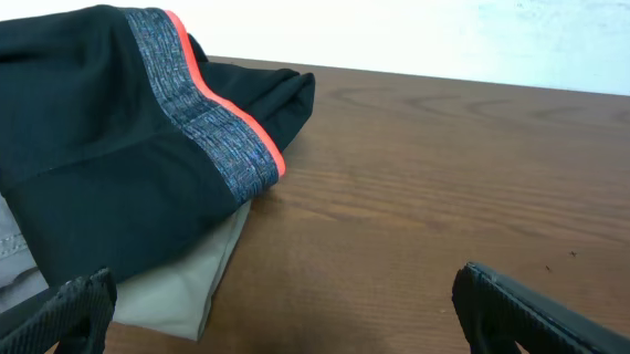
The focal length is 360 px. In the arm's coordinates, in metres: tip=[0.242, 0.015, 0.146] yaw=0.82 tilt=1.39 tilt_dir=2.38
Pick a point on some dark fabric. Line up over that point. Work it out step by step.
Dark fabric: at (113, 187)
Spot straight below the gripper: below the picture
Error right in the picture ≈ -0.087 m
Error up in the picture ≈ 0.087 m
Picture right, in the arm's axes = (cos(yaw), sin(yaw)) = (cos(0.82), sin(0.82)) = (0.682, 0.731)
Picture up, in the arm's axes = (-sin(yaw), cos(yaw)) = (-0.731, 0.682)
Move = error right × picture right + error up × picture up = -0.087 × (0.682, 0.731) + 0.087 × (-0.731, 0.682) = (-0.123, -0.004) m
Target = tip + move = (0.242, 0.015) + (-0.123, -0.004) = (0.119, 0.011) m
Length of the move = √((-0.123)² + (-0.004)²) = 0.123 m
Lined up already (within 0.02 m)? 0.123 ≥ 0.02, so no
